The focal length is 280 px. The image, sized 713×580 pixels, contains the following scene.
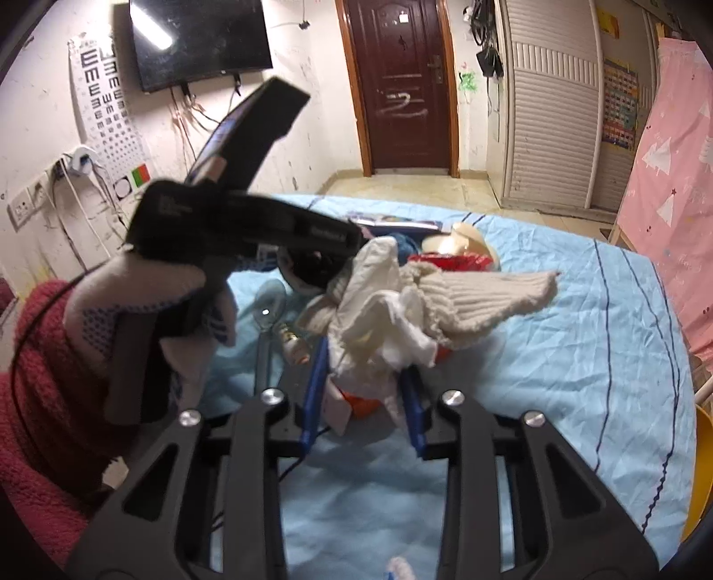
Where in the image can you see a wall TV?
(200,40)

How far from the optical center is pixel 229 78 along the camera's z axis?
1032mm

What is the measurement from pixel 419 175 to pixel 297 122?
4.004 ft

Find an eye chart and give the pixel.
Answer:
(113,111)

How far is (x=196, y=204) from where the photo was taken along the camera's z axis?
0.325 feet

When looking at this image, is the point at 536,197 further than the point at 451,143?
No

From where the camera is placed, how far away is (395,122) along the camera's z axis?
2170 mm

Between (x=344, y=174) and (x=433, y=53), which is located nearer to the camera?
(x=433, y=53)

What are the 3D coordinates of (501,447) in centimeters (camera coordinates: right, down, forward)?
(4.0, 4.8, 6.1)

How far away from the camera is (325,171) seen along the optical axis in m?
2.390

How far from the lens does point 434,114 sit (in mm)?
2028

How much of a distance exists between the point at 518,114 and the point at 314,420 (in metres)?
1.975

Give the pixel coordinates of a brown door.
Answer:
[403, 84]

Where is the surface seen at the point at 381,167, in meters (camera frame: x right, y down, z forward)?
(0.193, -1.104, 2.510)

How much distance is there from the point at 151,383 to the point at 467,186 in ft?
8.046

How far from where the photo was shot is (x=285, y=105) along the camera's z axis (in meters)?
0.127

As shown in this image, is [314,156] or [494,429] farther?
[314,156]

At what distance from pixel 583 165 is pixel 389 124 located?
1.699 metres

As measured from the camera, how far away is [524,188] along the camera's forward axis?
1664 millimetres

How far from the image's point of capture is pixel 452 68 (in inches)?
65.58
